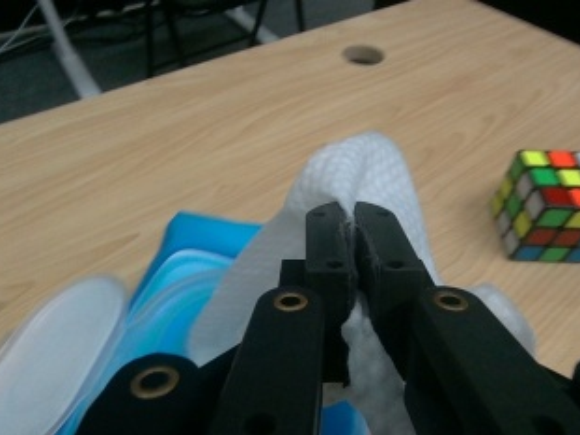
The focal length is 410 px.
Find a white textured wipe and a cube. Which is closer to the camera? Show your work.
White textured wipe: at (345, 185), depth ≈ 10.7 cm
Cube: at (560, 206), depth ≈ 24.5 cm
Comparison: 10.7 < 24.5
Closer: white textured wipe
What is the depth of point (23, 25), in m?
1.609
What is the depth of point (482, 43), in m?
0.502
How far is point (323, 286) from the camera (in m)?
0.080
